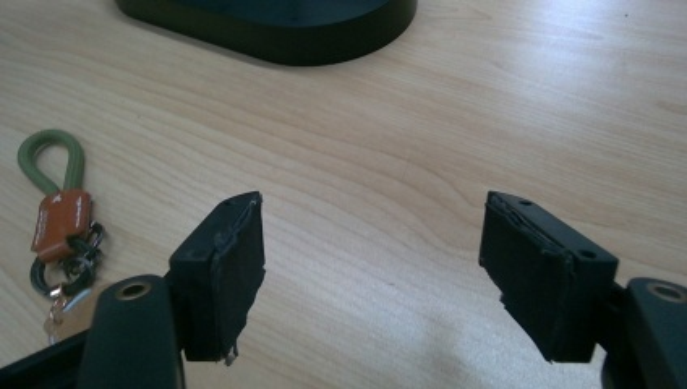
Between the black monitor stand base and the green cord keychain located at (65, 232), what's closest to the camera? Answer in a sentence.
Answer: Of the two, the black monitor stand base and the green cord keychain located at (65, 232), the one nearest the camera is the green cord keychain.
